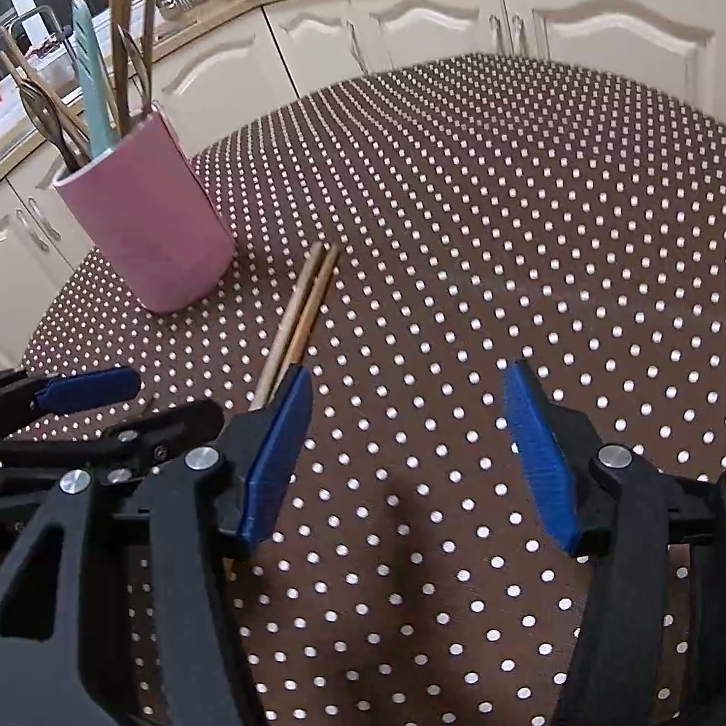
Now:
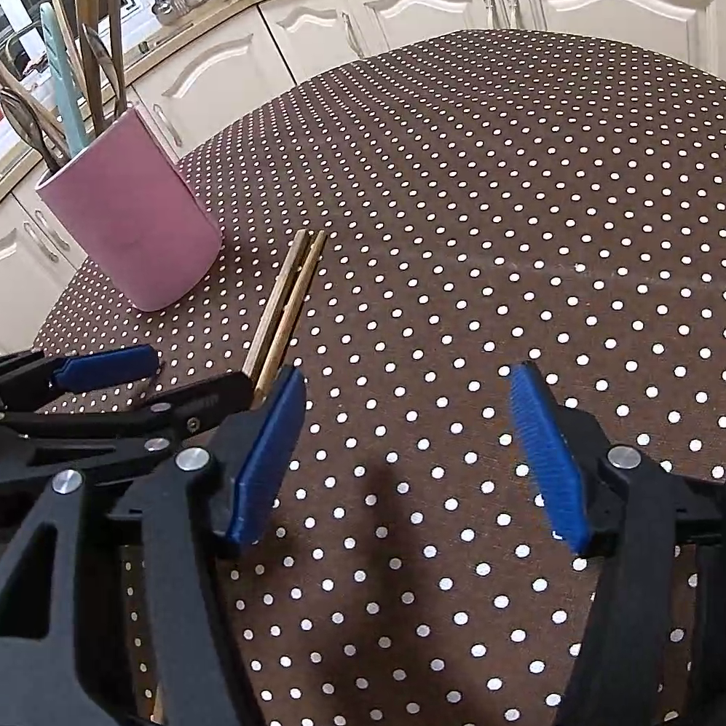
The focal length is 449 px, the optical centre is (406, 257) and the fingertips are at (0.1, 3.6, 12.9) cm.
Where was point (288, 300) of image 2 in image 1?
[303, 309]
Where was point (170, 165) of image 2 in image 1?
[190, 172]
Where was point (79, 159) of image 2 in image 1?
[103, 160]
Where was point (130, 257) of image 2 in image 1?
[147, 257]
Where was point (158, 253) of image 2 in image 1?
[175, 256]
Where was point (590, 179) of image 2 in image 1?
[594, 213]
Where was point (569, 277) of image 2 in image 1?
[574, 303]
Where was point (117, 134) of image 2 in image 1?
[142, 138]
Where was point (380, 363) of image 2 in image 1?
[399, 375]
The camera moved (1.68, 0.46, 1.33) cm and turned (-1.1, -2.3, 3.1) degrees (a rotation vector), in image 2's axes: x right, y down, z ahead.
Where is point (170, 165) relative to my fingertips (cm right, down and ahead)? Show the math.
Same point in image 1: (190, 172)
Lens distortion: too large to triangulate
Estimated depth ≈ 23.0 cm
Right of the camera ≈ -13.7 cm
Down from the camera ≈ -5.3 cm
From the fingertips = (right, down, depth) − fingertips = (-13.7, -5.3, 23.0) − (0.1, 3.6, 12.9) = (-13.8, -8.9, 10.1) cm
Between the fingers? no
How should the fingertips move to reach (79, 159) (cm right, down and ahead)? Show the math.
Same point in image 1: (103, 160)
Lens distortion: too large to triangulate
Estimated depth ≈ 17.6 cm
Right of the camera ≈ -16.4 cm
Down from the camera ≈ -4.9 cm
From the fingertips = (right, down, depth) − fingertips = (-16.4, -4.9, 17.6) − (0.1, 3.6, 12.9) = (-16.5, -8.5, 4.7) cm
Between the fingers? no
